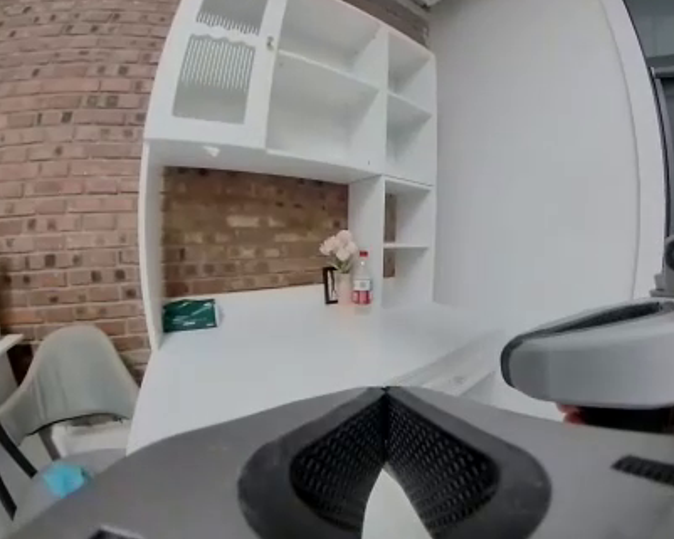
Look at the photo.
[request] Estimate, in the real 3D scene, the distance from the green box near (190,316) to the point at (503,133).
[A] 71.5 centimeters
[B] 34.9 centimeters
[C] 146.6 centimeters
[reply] C
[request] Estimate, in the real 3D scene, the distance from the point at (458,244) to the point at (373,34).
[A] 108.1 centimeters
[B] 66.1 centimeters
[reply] A
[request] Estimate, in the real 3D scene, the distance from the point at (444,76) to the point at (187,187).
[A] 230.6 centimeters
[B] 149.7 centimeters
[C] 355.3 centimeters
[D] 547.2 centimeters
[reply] B
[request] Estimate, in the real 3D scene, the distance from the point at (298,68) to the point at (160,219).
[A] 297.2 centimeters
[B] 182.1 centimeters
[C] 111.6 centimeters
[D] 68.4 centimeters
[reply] D
